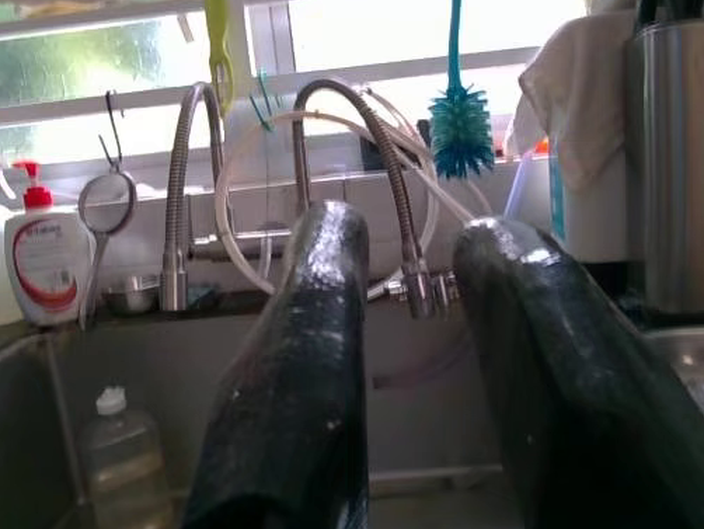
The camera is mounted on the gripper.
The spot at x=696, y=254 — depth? That's 437 millimeters.
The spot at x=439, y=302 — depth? That's 519 millimeters.
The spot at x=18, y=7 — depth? That's 665 millimeters.
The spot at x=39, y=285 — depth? That's 648 millimeters.
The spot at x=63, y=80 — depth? That's 725 millimeters.
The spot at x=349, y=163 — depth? That's 747 millimeters.
